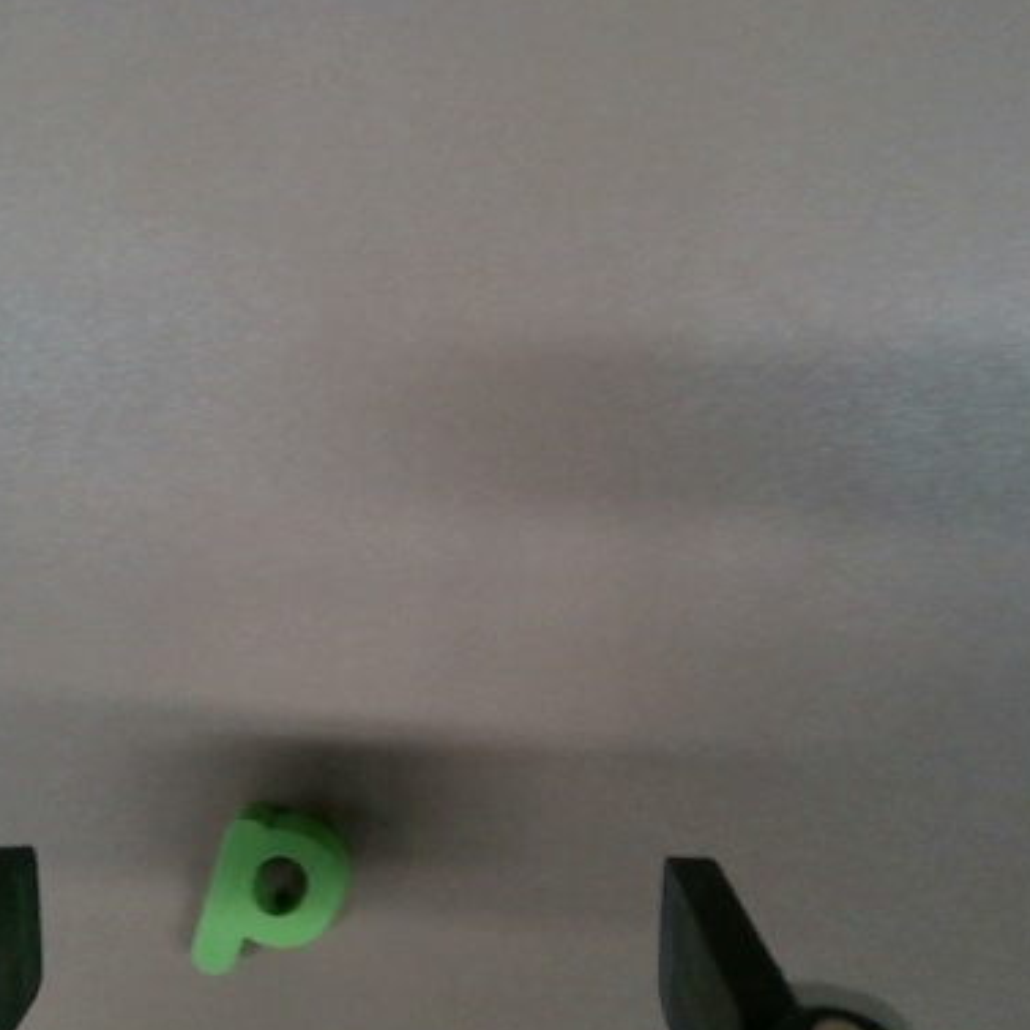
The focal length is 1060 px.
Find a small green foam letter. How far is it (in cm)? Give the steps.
Position in the image: (280, 883)
Edge pixels: (210, 881), (334, 916)
Apparent size = sqrt((334 - 210)**2 + (916 - 881)**2) = 129 px
Physical size ~ 2.4 cm
Depth = focal length * physical size / apparent size = 1060 * 2.4 / 129 = 19.7 cm
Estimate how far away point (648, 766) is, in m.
0.20
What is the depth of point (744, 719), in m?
0.20
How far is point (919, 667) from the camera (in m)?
0.20
